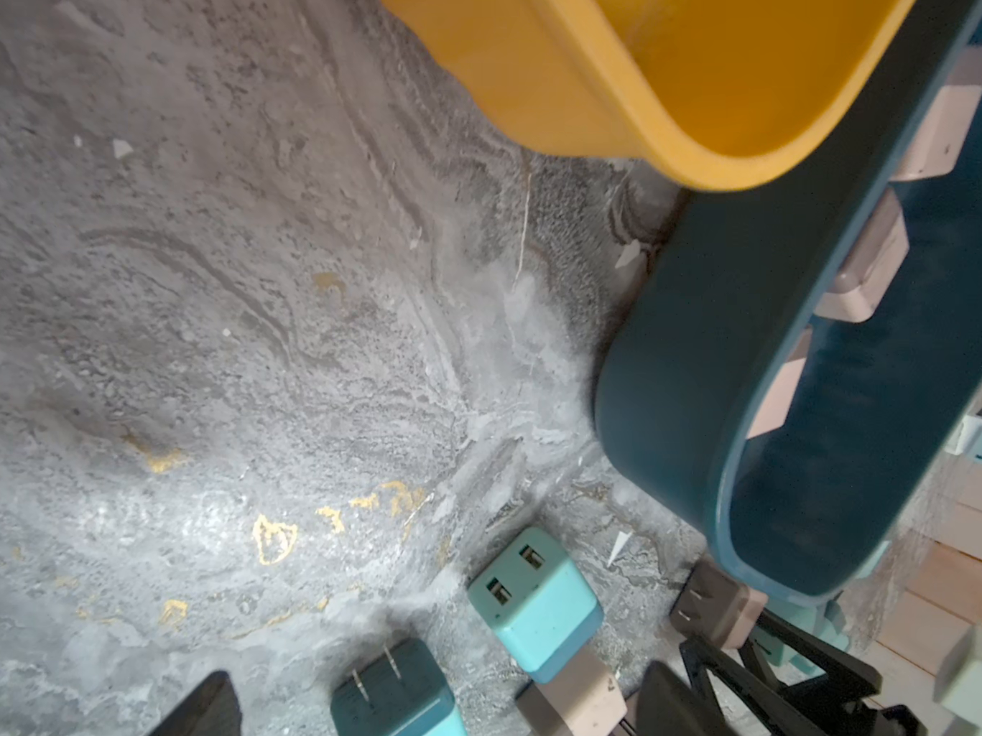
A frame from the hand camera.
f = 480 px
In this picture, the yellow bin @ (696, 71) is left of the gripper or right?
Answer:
Right
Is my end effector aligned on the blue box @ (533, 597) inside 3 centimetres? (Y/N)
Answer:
N
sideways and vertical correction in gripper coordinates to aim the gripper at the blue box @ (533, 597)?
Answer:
1.4 inches to the right, 2.0 inches down
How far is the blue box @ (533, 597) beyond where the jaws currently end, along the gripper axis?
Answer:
2.7 inches
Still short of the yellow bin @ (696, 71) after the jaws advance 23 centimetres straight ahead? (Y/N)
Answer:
N
